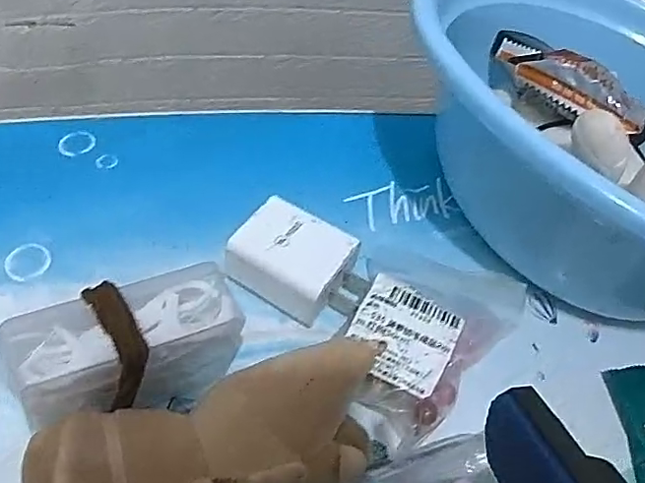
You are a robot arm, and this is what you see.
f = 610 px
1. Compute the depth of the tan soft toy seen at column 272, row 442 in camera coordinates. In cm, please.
About 16.7 centimeters.
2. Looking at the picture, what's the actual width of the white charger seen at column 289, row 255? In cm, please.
Somewhere near 4.6 centimeters.
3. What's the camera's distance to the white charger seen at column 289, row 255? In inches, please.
9.5 inches from the camera.
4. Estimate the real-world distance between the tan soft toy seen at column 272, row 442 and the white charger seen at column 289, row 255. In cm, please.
roughly 9.0 centimeters
